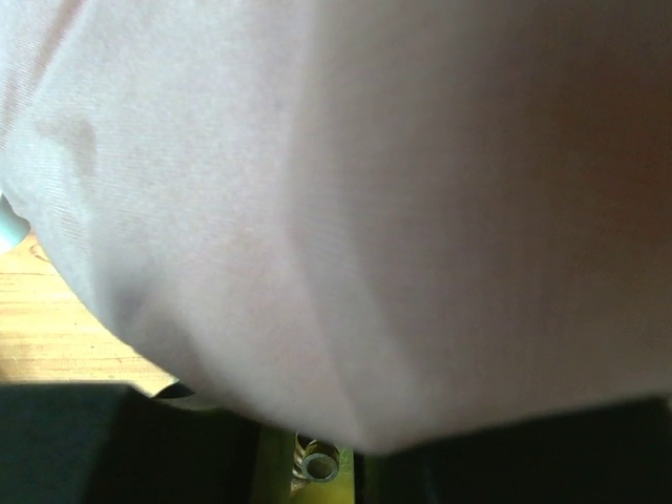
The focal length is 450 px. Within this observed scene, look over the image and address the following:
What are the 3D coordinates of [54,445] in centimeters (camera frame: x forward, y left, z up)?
(3.1, 1.9, -1.3)

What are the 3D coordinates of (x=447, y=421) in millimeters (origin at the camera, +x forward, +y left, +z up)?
(33, -8, -12)

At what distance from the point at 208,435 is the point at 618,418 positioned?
38 millimetres

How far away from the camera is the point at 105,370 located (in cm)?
20.1

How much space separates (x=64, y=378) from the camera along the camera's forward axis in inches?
8.02

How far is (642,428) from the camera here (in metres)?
0.031

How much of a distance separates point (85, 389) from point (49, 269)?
0.611 ft

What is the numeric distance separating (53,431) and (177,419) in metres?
0.012

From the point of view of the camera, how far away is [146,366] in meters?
0.200

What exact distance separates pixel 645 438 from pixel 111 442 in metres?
0.039

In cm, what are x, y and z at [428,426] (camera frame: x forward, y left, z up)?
(3.5, -0.7, -1.3)

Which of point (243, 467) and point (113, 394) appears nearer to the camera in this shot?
point (113, 394)

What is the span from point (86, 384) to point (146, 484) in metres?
0.013

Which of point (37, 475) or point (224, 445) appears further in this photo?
point (224, 445)

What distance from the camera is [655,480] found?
1.15 inches

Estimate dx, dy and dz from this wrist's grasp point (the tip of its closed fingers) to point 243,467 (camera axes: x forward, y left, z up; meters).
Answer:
(-0.088, 0.009, -0.011)

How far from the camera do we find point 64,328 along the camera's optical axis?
197mm

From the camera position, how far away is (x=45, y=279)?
19.2cm

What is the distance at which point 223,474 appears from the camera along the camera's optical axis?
0.056 metres

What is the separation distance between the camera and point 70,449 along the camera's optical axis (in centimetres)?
3.1

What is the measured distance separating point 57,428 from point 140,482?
1.1 cm

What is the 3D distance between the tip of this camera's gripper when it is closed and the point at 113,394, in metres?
0.115
